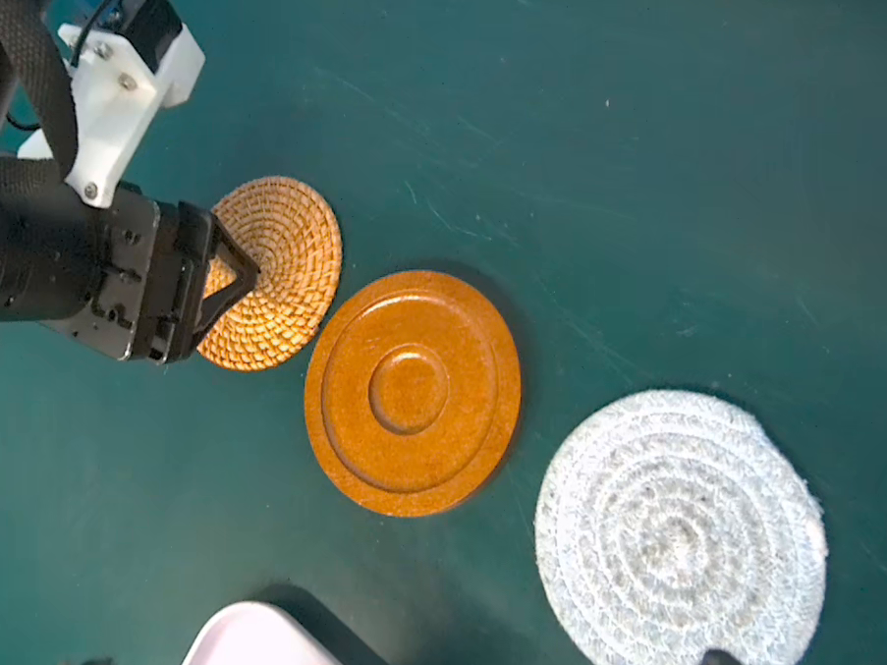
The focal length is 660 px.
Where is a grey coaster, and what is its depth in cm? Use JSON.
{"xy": [675, 537], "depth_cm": 25.9}
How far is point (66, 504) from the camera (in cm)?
38.9
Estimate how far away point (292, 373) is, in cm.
35.2
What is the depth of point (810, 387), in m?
0.258
